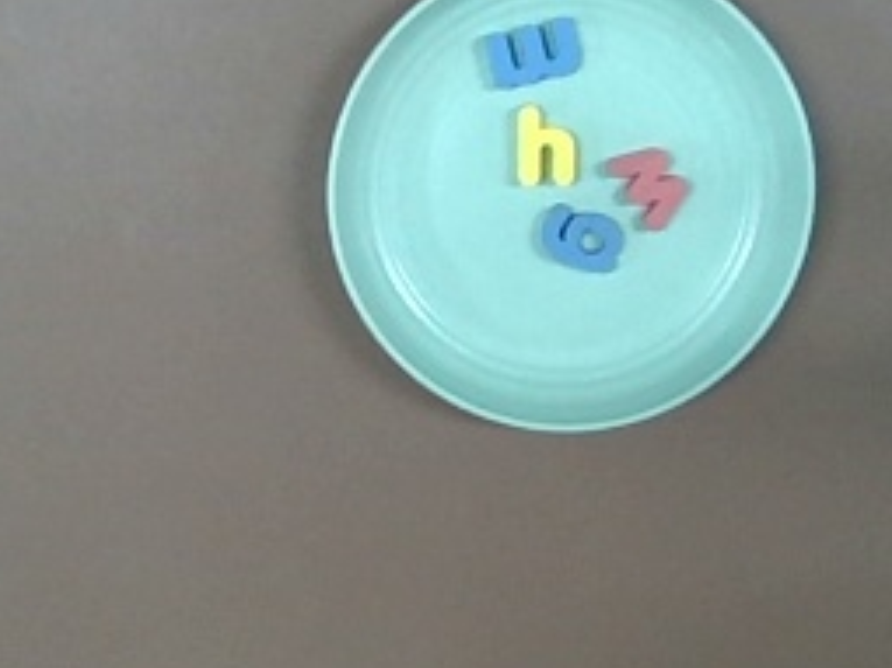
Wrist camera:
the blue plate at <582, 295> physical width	20 cm.
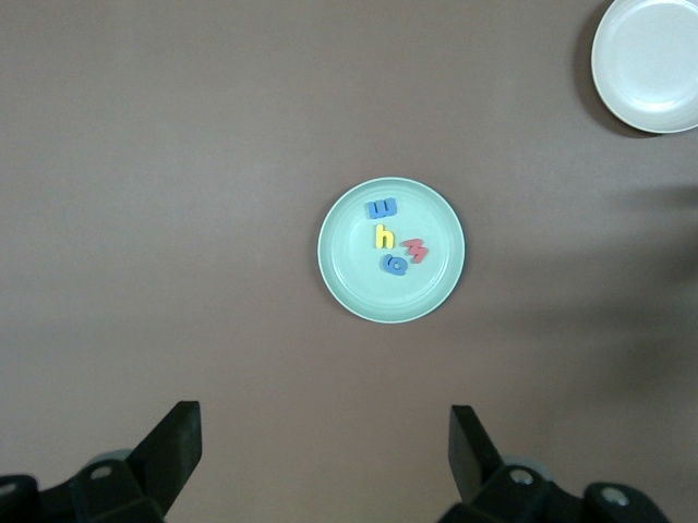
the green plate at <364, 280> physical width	20 cm.
